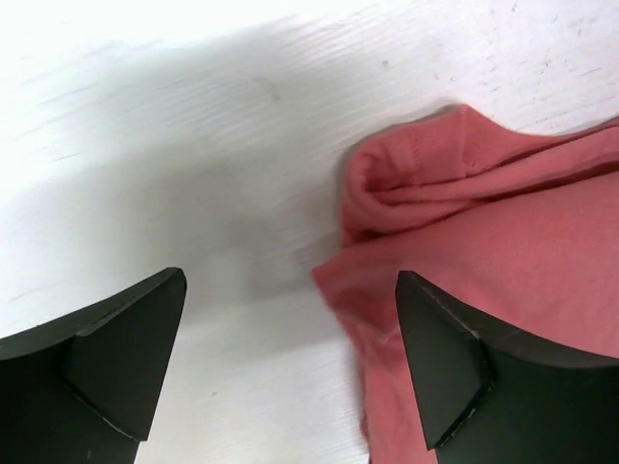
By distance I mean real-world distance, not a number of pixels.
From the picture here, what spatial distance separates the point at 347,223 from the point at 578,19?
0.116 m

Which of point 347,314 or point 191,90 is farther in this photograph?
point 347,314

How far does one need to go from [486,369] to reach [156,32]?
14.2 cm

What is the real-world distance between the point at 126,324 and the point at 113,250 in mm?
84

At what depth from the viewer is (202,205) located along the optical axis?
0.170 meters

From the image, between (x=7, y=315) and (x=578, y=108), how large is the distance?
0.275 meters

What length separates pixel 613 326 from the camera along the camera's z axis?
18.6 centimetres

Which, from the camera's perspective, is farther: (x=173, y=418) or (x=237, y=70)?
(x=173, y=418)

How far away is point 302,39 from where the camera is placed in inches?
5.60

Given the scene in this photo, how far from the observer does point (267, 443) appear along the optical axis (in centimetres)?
26.1

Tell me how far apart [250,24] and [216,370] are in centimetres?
17.4

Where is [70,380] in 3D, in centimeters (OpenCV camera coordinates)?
(-4.8, 3.0, 7.9)

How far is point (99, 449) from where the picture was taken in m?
0.090

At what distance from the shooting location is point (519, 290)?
0.557 ft

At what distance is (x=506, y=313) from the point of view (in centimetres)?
17.3

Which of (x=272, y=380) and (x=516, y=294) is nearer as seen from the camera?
(x=516, y=294)

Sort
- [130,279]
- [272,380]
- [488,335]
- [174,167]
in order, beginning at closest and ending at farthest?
[488,335], [174,167], [130,279], [272,380]

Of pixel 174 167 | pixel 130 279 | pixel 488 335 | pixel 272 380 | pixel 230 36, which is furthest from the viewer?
pixel 272 380

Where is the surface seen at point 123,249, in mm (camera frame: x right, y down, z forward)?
(-83, 8, 176)

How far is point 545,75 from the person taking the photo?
16.0 cm

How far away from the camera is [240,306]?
20.0cm

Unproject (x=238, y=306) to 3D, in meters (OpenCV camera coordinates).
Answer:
(-0.036, 0.038, 0.200)

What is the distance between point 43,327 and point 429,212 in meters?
0.139
